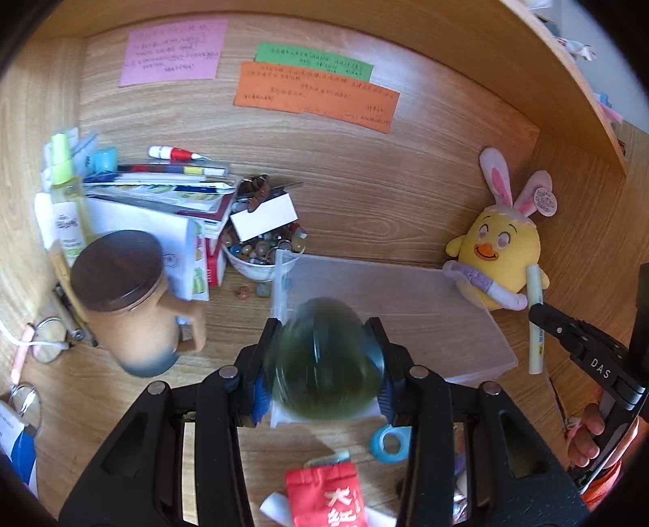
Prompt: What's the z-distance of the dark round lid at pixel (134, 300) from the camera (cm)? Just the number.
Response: 13.0

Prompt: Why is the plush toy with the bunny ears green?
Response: It's yellow, not green.

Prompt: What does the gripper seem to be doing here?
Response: It seems to be holding a rounded, greenish see-through object above a clear plastic bin, perhaps to pick it up or put it down.

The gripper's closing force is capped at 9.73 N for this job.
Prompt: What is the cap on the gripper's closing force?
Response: The closing force is capped at 9.73 N.

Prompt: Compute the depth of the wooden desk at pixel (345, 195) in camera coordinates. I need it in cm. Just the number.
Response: 35.5

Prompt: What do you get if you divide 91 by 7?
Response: Dividing 91 by 7 gives 13.

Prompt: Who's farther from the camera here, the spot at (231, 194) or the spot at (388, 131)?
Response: spot at (388, 131)

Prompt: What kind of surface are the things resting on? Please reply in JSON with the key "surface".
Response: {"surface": "light wood-grain desk or shelf"}

